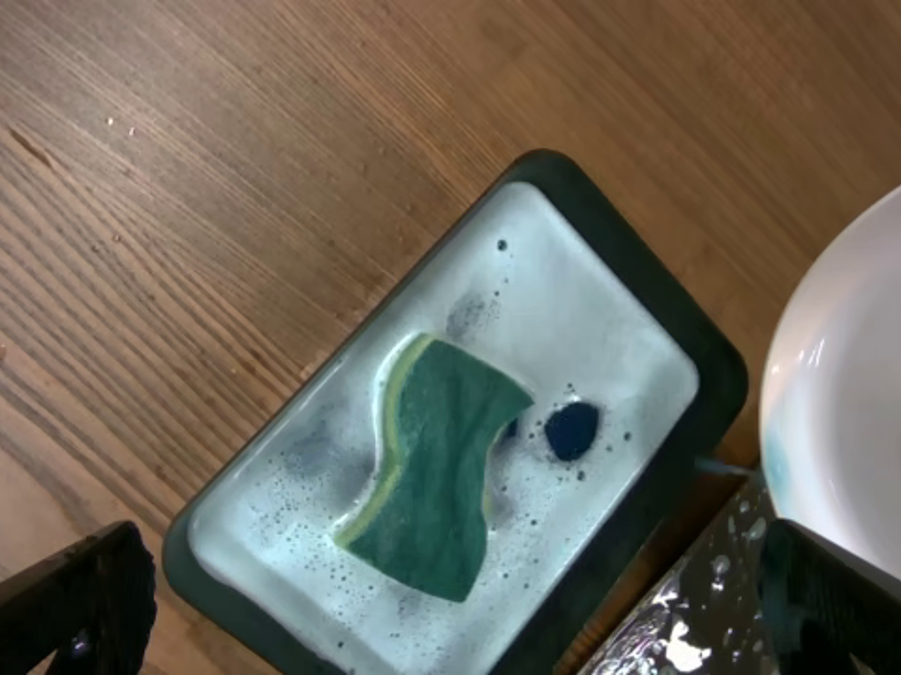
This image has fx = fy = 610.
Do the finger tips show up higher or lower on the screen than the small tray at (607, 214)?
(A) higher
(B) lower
(B)
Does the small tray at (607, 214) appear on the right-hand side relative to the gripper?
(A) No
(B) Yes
(B)
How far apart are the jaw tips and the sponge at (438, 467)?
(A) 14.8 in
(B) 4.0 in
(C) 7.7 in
(C)
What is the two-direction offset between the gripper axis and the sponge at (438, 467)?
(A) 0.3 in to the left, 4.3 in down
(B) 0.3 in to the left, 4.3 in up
(A)
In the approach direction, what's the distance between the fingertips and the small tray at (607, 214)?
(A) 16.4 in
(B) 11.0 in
(B)
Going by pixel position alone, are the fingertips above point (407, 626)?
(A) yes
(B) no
(A)
